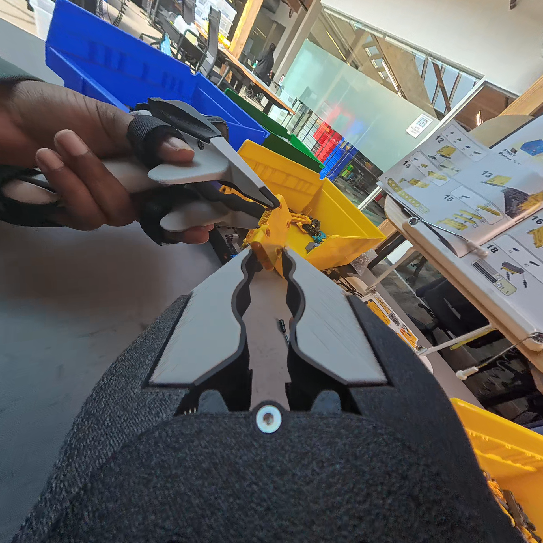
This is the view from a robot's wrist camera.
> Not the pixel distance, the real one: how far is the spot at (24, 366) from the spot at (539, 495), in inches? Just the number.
21.2
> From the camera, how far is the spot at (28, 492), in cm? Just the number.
10.4
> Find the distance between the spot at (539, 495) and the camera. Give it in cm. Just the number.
28.0
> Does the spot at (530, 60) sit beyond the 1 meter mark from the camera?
Yes
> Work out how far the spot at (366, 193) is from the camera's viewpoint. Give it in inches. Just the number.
195.1
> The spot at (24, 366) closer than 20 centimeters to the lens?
Yes
